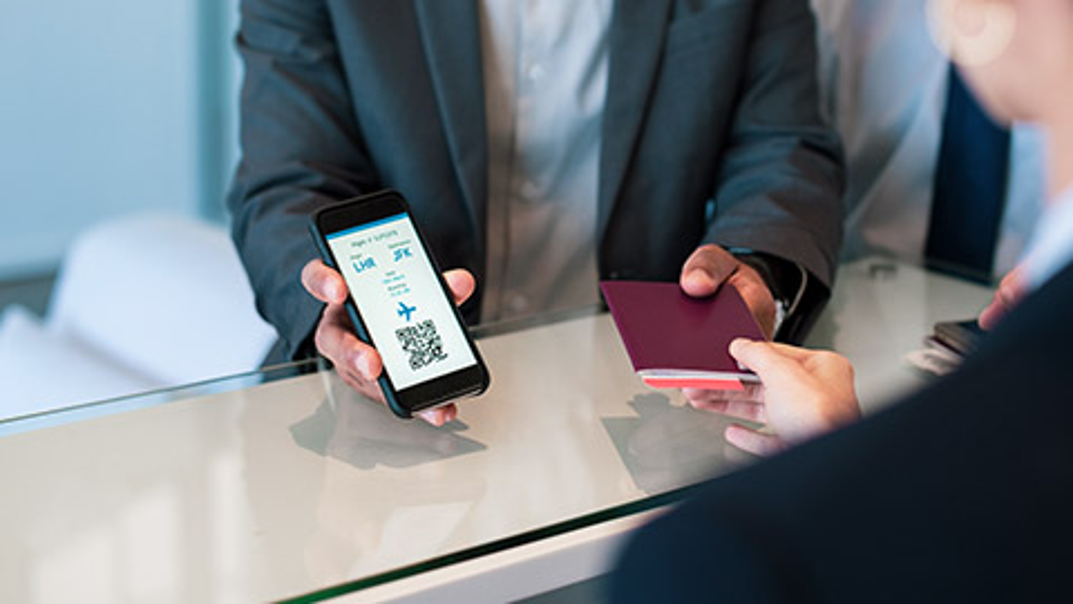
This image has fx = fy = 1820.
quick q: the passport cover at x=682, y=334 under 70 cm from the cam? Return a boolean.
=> false
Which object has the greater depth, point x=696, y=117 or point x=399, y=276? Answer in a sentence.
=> Of point x=696, y=117 and point x=399, y=276, the one farther from the camera is point x=696, y=117.
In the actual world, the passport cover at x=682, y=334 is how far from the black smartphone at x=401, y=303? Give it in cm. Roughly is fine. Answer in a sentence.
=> A string stretched from the passport cover at x=682, y=334 to the black smartphone at x=401, y=303 would measure 17 cm.
